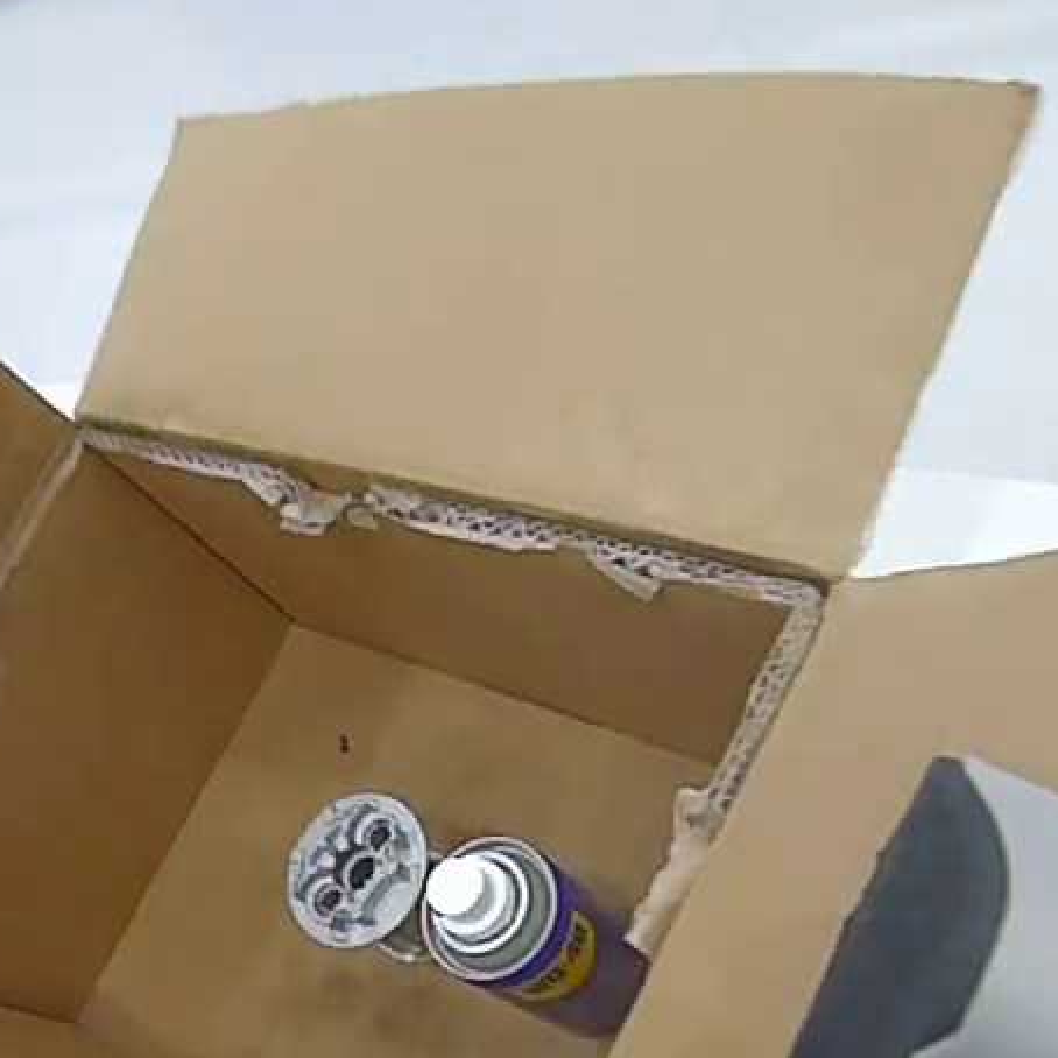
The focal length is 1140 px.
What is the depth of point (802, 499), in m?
0.257
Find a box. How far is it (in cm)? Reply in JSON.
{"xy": [476, 455], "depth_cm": 31.3}
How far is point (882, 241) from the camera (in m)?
0.259
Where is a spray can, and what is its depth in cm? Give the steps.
Pixel: (509, 926)
Edge pixels: (502, 994), (563, 871)
Size in pixels = √((563 − 502)² + (994 − 871)²) = 137 px
Real size ≈ 3.9 cm
Depth = focal length × real size / size in pixels = 1140 × 3.9 / 137 = 32.5 cm
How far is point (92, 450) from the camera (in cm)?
43.7
